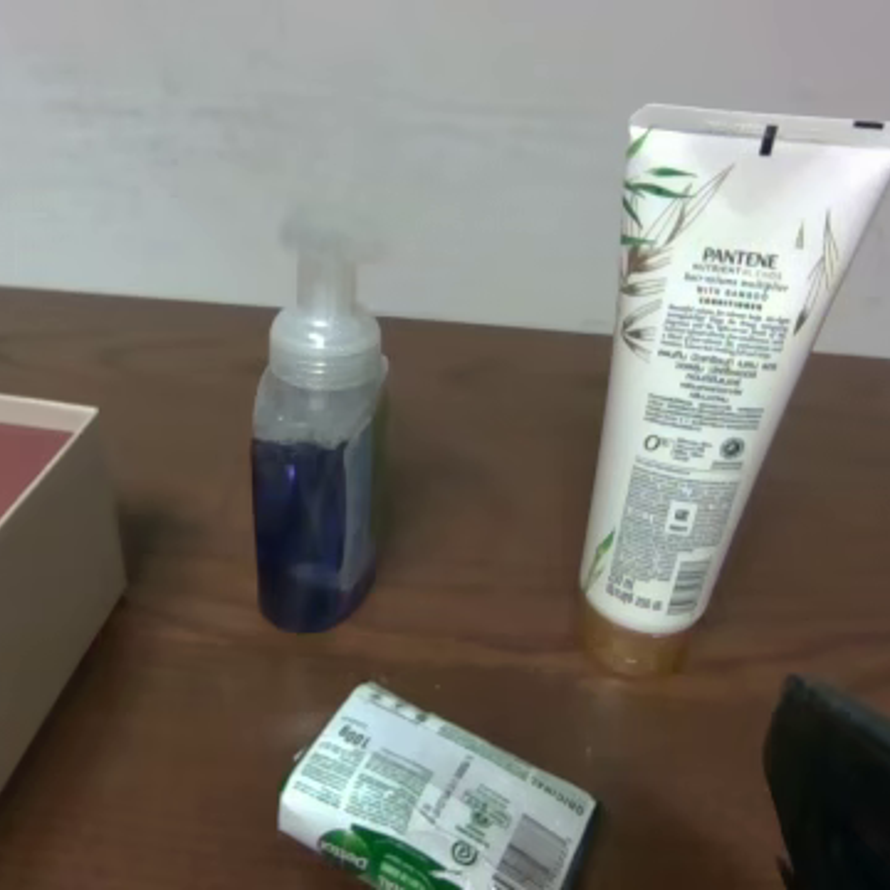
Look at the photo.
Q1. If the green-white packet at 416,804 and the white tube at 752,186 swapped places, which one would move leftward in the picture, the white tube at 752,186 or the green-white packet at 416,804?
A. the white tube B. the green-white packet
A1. A

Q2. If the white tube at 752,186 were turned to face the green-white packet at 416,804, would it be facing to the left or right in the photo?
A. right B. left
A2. B

